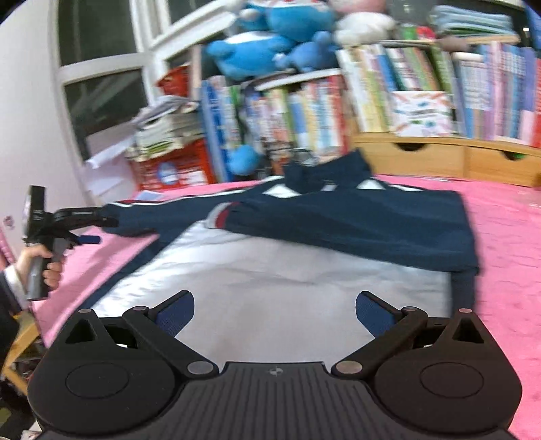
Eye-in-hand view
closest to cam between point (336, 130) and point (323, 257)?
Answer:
Point (323, 257), it seems.
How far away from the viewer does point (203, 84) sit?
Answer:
Maybe 0.53 meters.
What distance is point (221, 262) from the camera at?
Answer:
Somewhere near 0.31 meters.
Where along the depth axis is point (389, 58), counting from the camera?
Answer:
Around 0.41 meters.
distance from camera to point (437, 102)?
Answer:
It's about 0.36 meters away.
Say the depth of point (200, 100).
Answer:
The camera is 0.55 meters from point (200, 100).
